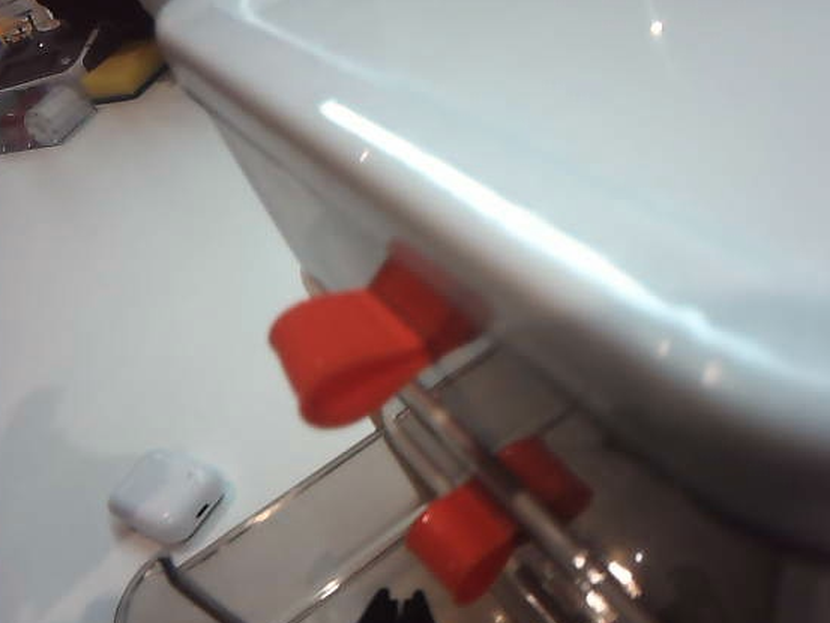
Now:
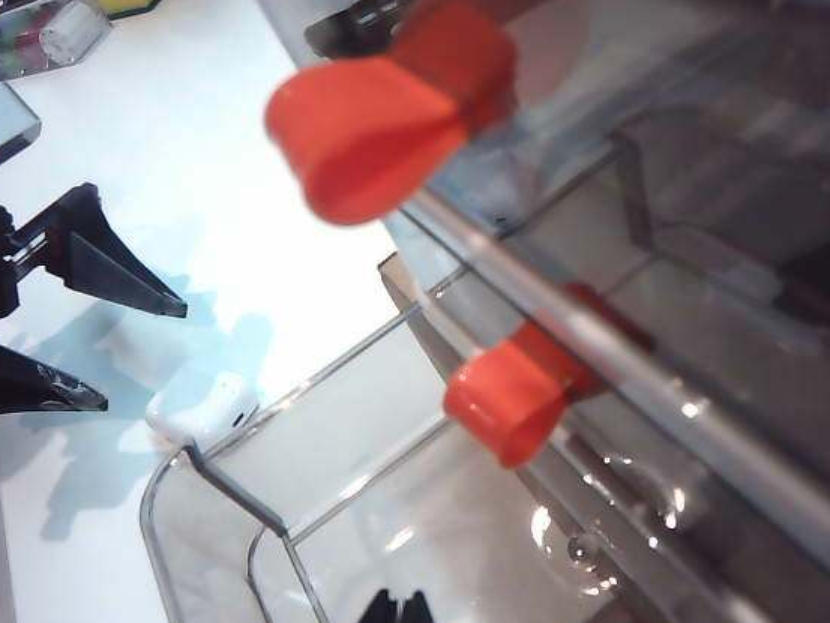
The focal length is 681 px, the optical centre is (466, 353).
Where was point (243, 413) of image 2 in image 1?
[208, 504]
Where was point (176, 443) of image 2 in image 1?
[141, 536]
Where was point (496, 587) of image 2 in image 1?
out of view
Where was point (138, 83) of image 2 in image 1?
[120, 168]
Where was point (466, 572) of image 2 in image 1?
out of view
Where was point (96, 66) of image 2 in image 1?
[79, 149]
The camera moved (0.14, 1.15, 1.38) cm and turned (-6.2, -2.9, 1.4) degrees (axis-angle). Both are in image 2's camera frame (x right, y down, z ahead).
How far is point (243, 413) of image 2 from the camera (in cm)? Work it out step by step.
In image 1: (208, 504)
Lens distortion: small
With the camera's turn undone = (208, 504) rotated by (6.2, 2.9, -1.4) degrees = (254, 432)
Parallax in y = 432 - 413 = 19 px
Pixels from centre = 432 - 353 = 79 px
Depth = (focal length · move down - pixels from centre · move ahead) / parallax = (681 · 1.15 - 79 · 1.38) / 19 = (783.15 - 109.02) / 19 = 674.13 / 19 = 35.5 cm
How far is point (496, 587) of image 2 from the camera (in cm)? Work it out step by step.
In image 1: out of view, so can't triangulate
Depth by eye ≈ 26.4 cm
